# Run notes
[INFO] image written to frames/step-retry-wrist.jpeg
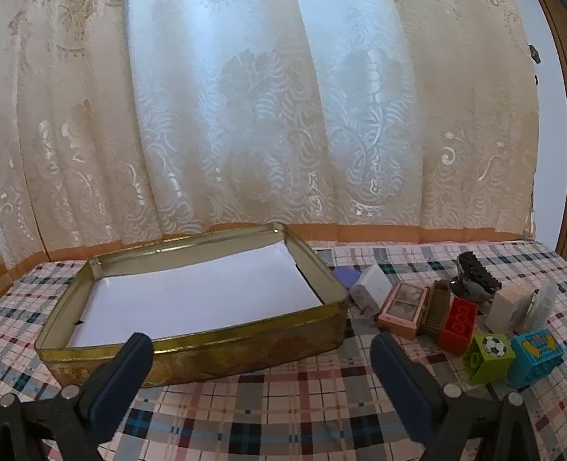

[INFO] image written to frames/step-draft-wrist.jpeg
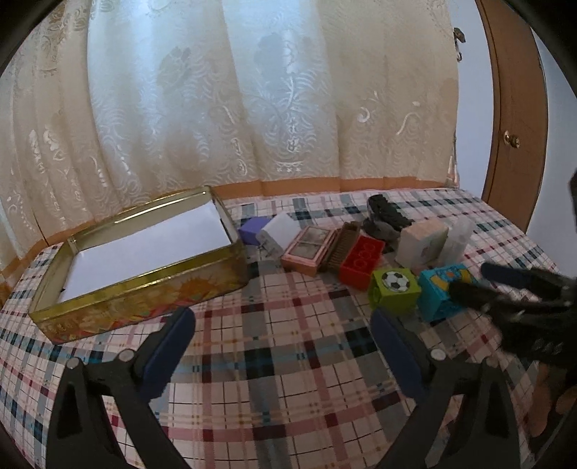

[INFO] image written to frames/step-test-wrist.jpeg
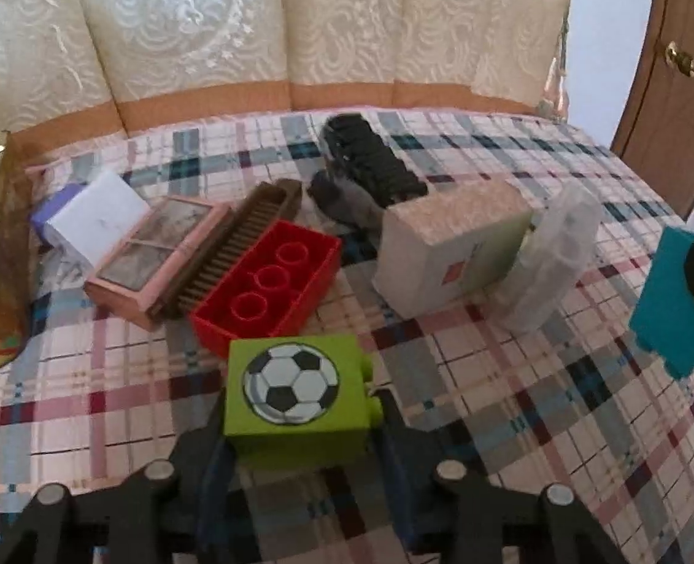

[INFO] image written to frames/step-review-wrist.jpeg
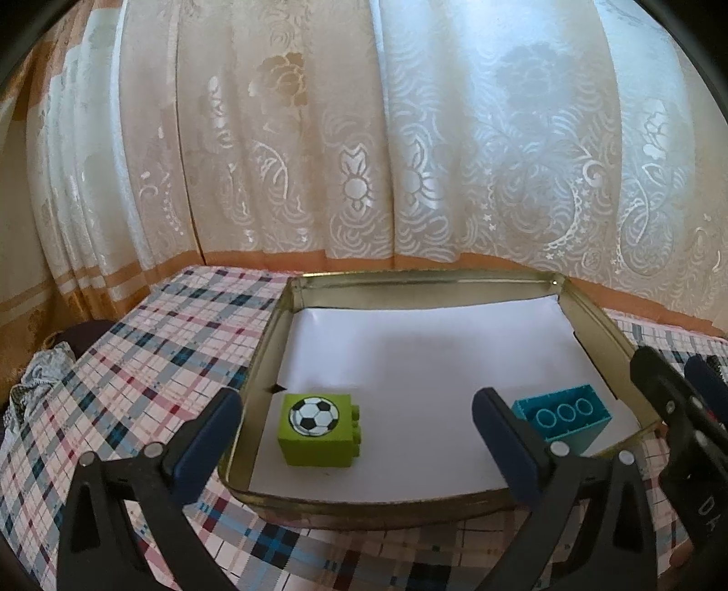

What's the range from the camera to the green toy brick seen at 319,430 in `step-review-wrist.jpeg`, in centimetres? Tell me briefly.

13 cm.

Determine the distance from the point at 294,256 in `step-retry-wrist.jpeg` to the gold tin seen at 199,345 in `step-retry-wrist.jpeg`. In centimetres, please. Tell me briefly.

About 20 cm.

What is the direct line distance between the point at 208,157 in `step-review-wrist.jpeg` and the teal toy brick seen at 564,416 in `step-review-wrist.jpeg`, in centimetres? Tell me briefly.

Approximately 46 cm.

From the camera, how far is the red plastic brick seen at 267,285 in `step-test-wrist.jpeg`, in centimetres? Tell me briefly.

Estimated at 15 cm.

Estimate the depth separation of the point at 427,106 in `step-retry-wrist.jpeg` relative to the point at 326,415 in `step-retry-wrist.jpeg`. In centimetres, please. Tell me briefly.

18 cm more distance.

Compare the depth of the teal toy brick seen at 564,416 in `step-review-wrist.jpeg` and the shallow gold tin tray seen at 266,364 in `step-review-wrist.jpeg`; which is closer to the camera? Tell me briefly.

The teal toy brick.

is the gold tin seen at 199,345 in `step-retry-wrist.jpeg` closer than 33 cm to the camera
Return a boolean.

true

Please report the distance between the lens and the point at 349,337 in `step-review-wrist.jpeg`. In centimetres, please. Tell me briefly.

Estimated at 24 cm.

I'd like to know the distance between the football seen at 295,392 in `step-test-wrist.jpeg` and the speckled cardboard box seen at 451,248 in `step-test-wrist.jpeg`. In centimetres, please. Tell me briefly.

~8 cm

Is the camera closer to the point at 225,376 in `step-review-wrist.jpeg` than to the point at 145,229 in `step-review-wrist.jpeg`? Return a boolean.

true

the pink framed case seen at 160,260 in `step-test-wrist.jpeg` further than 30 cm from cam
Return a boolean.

false

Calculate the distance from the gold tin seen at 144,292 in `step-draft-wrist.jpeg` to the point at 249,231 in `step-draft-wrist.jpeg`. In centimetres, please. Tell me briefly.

Around 15 cm, point to point.

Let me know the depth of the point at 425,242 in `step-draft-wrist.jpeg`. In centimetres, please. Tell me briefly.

Approximately 20 cm.

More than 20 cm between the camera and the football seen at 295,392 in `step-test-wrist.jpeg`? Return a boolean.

false

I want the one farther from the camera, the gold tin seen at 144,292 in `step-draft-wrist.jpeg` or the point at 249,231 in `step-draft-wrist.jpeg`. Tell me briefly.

The point at 249,231 in `step-draft-wrist.jpeg`, I'd say.

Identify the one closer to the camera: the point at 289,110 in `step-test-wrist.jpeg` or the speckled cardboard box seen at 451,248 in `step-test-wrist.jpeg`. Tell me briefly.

The speckled cardboard box seen at 451,248 in `step-test-wrist.jpeg` sits closer.

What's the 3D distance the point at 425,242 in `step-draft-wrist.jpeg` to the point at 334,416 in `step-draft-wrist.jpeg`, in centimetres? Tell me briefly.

Close to 19 cm.

